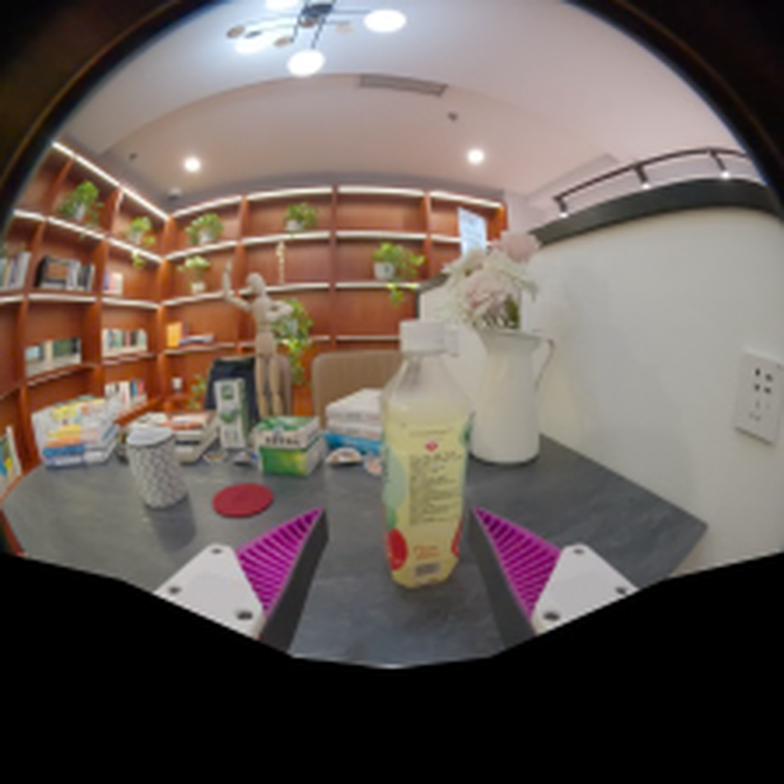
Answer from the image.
One person says the bottle at <425, 418> is left of the red disc at <239, 498> in the camera view; another says right. Which word did the mistaken person use: right or left?
left
If the red disc at <239, 498> slid steadily rightward across the picture while the bottle at <425, 418> stayed put, would their side-to-side gap shrink at first?
yes
